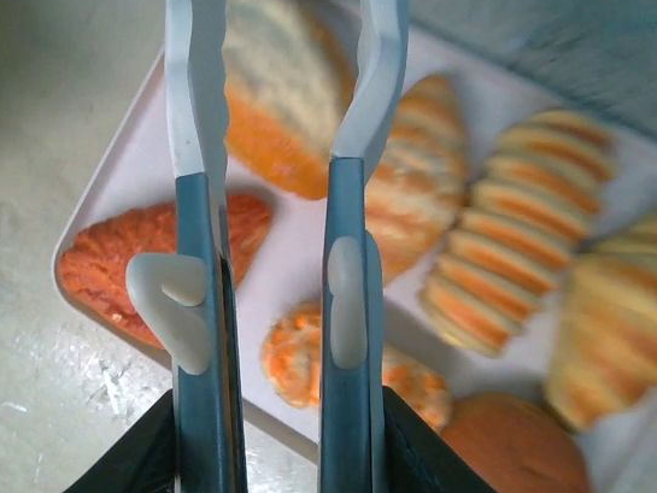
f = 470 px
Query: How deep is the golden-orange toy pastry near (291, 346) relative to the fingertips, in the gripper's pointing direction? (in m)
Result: 0.144
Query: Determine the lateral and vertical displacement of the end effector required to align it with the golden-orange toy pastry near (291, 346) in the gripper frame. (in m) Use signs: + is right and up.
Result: 0.008, -0.100
